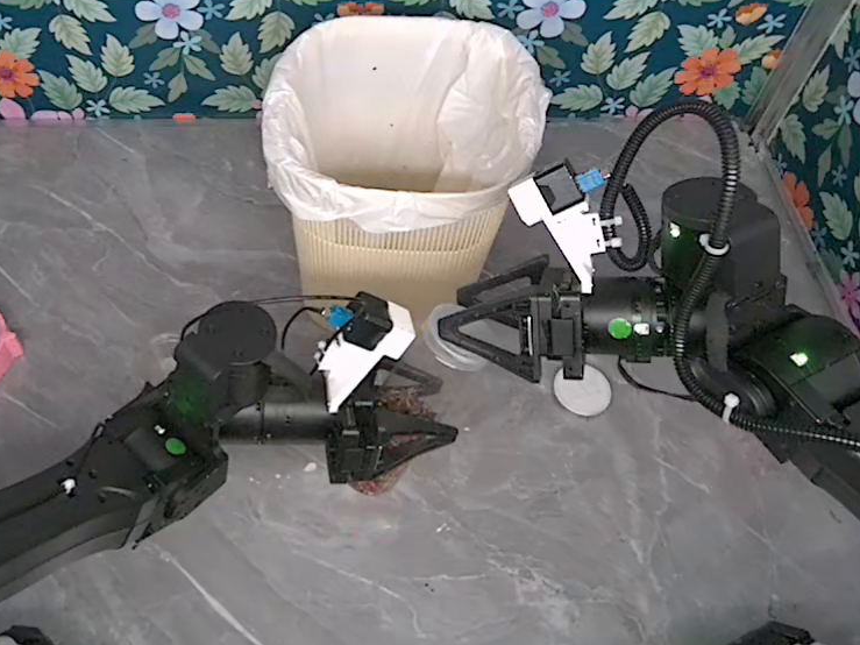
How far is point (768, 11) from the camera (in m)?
1.12
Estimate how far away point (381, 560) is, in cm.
85.6
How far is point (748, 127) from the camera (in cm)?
124.3
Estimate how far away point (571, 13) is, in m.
1.13
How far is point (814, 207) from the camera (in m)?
1.16
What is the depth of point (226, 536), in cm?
86.7
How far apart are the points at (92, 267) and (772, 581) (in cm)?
82.1
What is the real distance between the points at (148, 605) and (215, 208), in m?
0.49
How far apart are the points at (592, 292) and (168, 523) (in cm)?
34.7
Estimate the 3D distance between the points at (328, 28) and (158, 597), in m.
0.60
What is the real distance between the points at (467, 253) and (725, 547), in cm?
39.0
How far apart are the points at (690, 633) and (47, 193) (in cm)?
90.0
